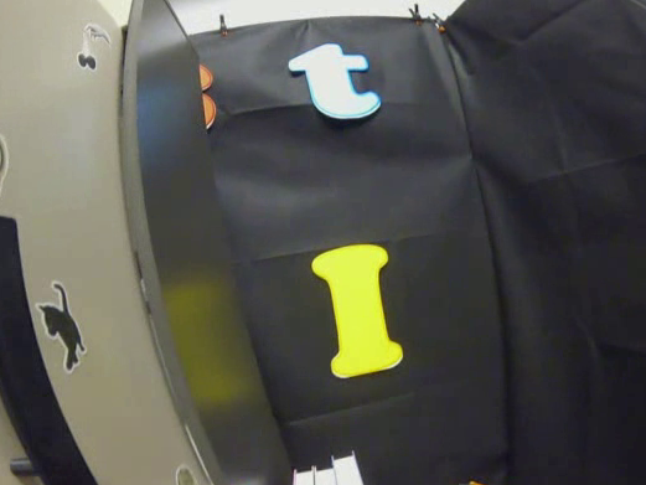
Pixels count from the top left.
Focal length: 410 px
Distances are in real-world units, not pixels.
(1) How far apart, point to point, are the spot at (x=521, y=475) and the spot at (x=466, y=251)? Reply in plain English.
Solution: The 3D distance between the spot at (x=521, y=475) and the spot at (x=466, y=251) comes to 27.3 inches.
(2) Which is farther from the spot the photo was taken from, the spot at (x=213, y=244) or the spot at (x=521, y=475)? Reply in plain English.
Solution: Checking the spot at (x=213, y=244) against the spot at (x=521, y=475), the farther from the camera turns out to be the spot at (x=521, y=475).
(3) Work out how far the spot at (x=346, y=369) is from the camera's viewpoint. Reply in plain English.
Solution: Relative to the camera, the spot at (x=346, y=369) sits at a depth of 31.9 inches.
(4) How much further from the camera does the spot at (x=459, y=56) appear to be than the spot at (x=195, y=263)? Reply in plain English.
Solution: The spot at (x=459, y=56) sits deeper in the scene than the spot at (x=195, y=263), by 18.4 inches.
